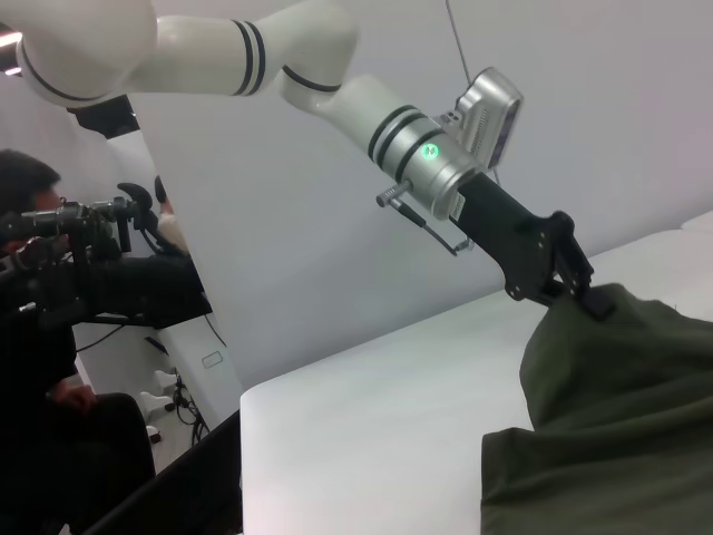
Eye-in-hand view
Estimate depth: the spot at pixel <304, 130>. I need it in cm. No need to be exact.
around 84 cm
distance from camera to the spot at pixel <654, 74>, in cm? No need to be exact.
around 90 cm
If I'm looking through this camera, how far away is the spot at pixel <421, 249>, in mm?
around 886 mm
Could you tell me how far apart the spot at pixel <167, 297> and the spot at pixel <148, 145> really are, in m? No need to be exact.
around 0.95 m
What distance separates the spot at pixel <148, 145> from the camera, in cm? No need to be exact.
around 82 cm
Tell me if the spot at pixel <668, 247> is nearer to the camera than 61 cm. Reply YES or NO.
NO
